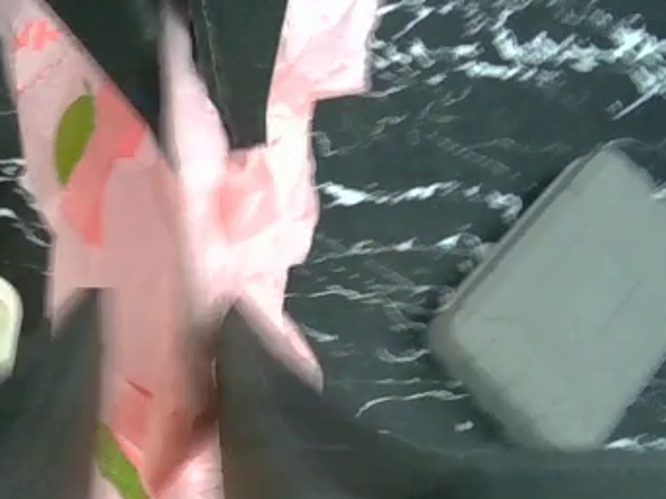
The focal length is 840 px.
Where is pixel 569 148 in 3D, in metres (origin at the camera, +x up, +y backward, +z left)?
(0.077, -0.674, -0.173)

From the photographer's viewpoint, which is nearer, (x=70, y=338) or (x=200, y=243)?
(x=70, y=338)

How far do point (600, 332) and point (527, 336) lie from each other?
2.10 inches

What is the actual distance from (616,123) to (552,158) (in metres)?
0.071

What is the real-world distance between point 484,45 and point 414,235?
172mm

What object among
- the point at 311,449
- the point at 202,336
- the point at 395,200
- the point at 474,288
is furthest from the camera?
the point at 395,200

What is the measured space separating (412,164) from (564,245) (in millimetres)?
113

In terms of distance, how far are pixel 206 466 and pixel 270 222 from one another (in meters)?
0.045

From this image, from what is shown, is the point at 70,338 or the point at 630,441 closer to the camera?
the point at 70,338

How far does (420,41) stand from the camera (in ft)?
2.130

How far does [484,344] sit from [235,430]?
0.459 metres

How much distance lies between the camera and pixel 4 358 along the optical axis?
16.57 inches

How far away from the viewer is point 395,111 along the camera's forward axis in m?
0.624

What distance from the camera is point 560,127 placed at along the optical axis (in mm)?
676

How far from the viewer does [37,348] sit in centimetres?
10.7

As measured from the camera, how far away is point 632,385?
1.900 ft

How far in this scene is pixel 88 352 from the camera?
11.4cm

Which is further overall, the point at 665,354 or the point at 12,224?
the point at 665,354

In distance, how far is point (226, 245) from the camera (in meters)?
0.137

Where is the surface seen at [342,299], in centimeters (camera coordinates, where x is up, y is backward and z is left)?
(-3.3, -57.0, -0.4)

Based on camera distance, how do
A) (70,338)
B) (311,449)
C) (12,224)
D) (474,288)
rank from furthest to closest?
(474,288), (12,224), (70,338), (311,449)

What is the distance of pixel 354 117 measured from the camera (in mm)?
610

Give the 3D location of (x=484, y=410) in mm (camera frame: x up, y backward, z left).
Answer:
(-103, -577, -93)
